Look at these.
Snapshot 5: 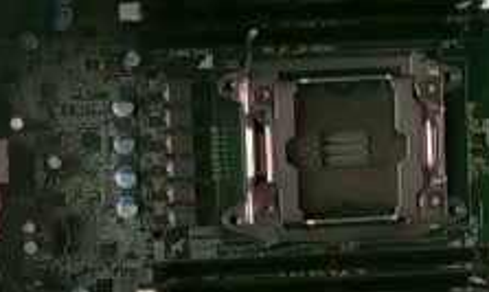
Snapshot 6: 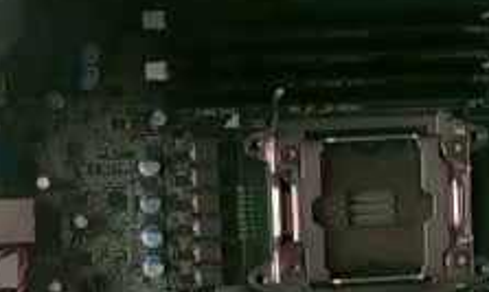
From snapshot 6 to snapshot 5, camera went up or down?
Down
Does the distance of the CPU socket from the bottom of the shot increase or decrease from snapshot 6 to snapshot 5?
Increase
